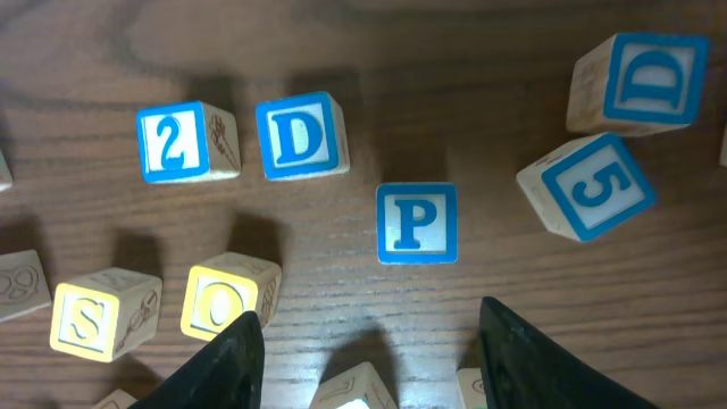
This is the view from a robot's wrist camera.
If the yellow-lettered cube @ (x=233, y=284) had been mistakenly moved to exactly where the blue-faced block @ (x=415, y=205) is, which way would it need to go back in the image, right or left?

left

In a frame centered on the blue-faced block @ (x=415, y=205) with image x pointing right, is the x coordinate of the yellow-lettered cube @ (x=233, y=284) negative or positive?

negative

